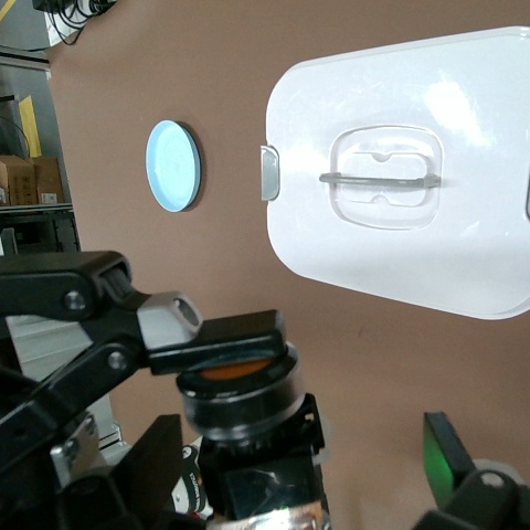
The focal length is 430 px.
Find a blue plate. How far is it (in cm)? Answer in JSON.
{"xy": [171, 149], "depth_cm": 88.6}
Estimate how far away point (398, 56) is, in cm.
38.1
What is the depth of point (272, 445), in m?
0.243
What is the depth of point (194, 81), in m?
0.818
